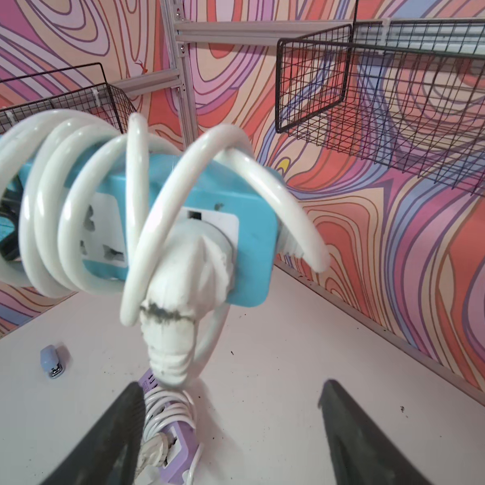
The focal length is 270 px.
- Distance the end effector must still advance to draw level with the purple power strip at <173, 432>?
1) 162 mm
2) 75 mm
- 1) 162 mm
- How far must I translate sideways so my jaws align with the purple power strip at <173, 432>?
1) 81 mm to the right
2) 81 mm to the left
- 2) 81 mm to the left
- Would the jaws have to travel up or down in the wrist-cam image to be aimed directly at the purple power strip at <173, 432>?
1) up
2) down
- 2) down
